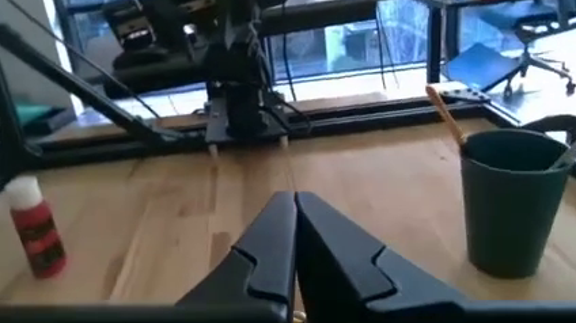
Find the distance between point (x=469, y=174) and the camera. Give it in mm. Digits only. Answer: 358
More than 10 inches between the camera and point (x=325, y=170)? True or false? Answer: true
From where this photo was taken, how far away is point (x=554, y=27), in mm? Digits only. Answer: 2976
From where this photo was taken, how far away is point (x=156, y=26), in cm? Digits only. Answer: 43.3
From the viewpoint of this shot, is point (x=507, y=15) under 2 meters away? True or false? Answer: false
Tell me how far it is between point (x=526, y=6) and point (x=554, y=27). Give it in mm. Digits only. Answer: 235
